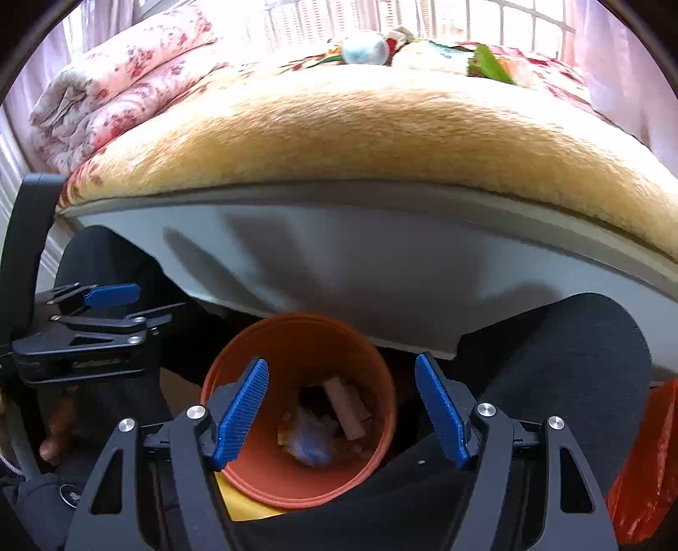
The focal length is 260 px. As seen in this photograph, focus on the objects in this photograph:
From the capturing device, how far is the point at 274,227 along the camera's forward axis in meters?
0.26

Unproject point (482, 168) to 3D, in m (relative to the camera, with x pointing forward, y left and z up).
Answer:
(0.115, -0.076, 0.068)

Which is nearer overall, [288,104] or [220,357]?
[288,104]

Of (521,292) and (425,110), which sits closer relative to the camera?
(425,110)

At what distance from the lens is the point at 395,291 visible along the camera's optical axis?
29.8 centimetres

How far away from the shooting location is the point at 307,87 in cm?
13.3

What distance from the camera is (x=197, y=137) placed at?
0.510 feet

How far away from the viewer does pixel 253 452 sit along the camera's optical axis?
1.064 ft

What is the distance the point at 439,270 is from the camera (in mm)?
236

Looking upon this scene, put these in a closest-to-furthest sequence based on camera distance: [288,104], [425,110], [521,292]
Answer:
[425,110] → [288,104] → [521,292]

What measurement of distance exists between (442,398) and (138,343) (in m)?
0.14

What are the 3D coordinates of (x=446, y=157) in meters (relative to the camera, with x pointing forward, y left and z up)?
(0.118, -0.056, 0.073)

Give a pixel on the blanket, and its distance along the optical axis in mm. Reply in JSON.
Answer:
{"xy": [382, 136], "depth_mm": 122}

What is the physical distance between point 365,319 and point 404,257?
181 mm

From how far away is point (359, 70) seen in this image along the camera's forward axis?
140mm

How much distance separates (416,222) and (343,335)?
0.17 m

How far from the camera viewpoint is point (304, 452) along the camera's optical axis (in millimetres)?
391

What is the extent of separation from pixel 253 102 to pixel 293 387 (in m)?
0.43
